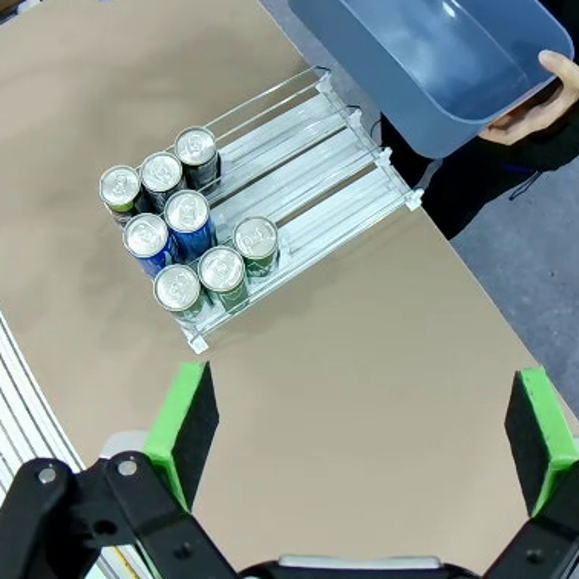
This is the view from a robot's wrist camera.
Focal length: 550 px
- 4 in of clearance, enough for the green can seen at <221, 265>? Write 1 for yes and 0 for no.
- 1
- For this image, determine the depth of the blue bin.
- Approx. 24.0 in.
- dist the green can seen at <221, 265> to the blue bin seen at <438, 34>?
- Approx. 14.2 in.
